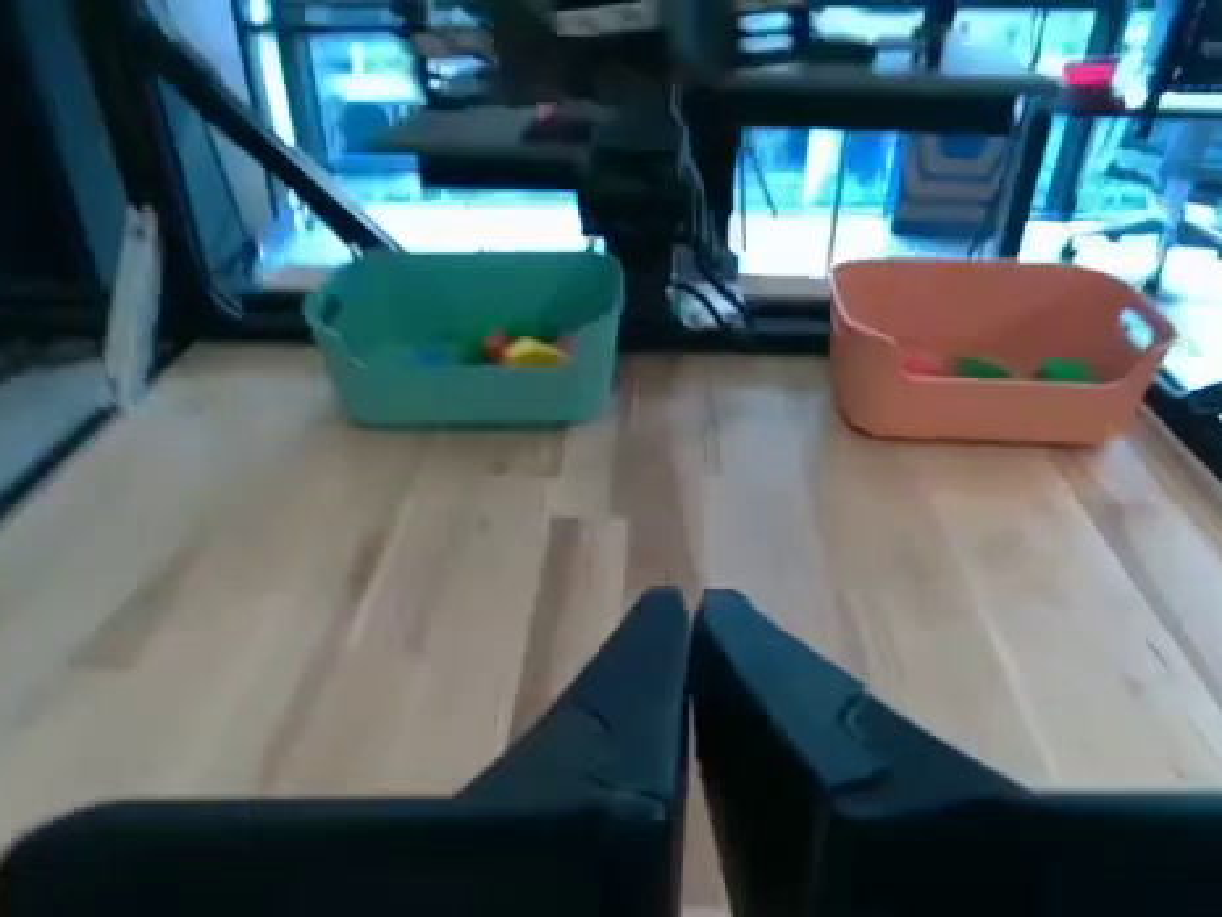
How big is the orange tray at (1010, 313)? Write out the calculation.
Real size ≈ 19.5 cm
Edges: (831, 345), (1162, 358)
Size in pixels = sqrt((1162 - 831)^2 + (358 - 345)^2) = 331 px
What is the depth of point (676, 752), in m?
0.066
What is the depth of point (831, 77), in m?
0.912
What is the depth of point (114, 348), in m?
0.607
